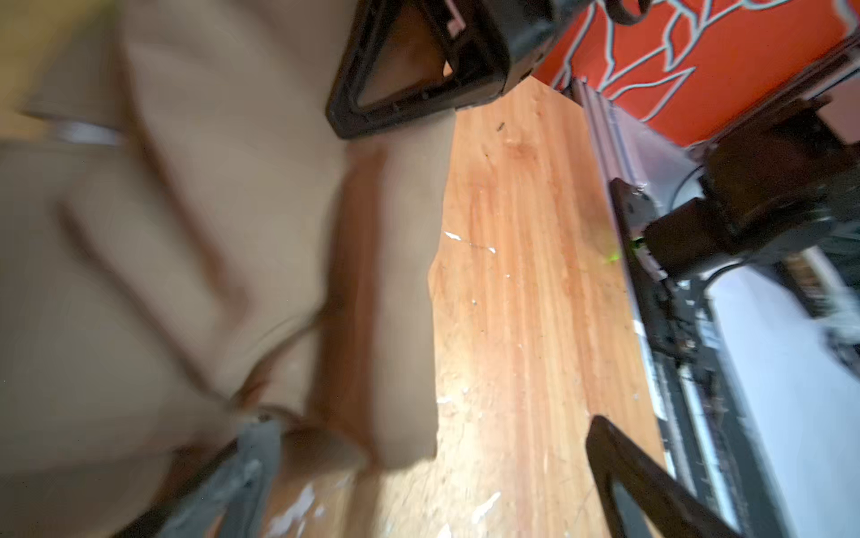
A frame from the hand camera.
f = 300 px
Operator: how far from the skirts at <186, 233> are the gripper tips right now
Robot: about 0.108 m
